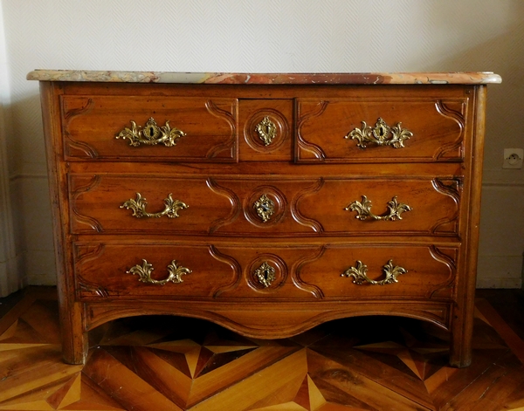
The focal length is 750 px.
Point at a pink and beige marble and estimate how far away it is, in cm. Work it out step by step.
Position in the image: (261, 77)
Opposite edges: (27, 77), (499, 77)
Size in pixels = 499 - 27 = 472 px
Real size ≈ 125.0 cm
Depth = focal length × real size / size in pixels = 750 × 125.0 / 472 = 198.6 cm
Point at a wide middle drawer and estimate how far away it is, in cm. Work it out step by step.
Position in the image: (265, 205)
Opposite edges: (72, 205), (457, 205)
Size in pixels = 457 - 72 = 385 px
Real size ≈ 106.7 cm
Depth = focal length × real size / size in pixels = 750 × 106.7 / 385 = 207.9 cm
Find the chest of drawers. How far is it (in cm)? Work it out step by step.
Position in the image: (265, 200)
Opposite edges: (52, 196), (479, 200)
Size in pixels = √((479 - 52)² + (200 - 196)²) = 427 px
Real size ≈ 118.1 cm
Depth = focal length × real size / size in pixels = 750 × 118.1 / 427 = 207.4 cm
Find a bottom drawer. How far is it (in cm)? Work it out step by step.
Position in the image: (265, 271)
Opposite edges: (74, 271), (454, 271)
Size in pixels = 454 - 74 = 380 px
Real size ≈ 107.7 cm
Depth = focal length × real size / size in pixels = 750 × 107.7 / 380 = 212.6 cm
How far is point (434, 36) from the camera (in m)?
2.61
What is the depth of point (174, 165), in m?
2.08
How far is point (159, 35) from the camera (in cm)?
261.6
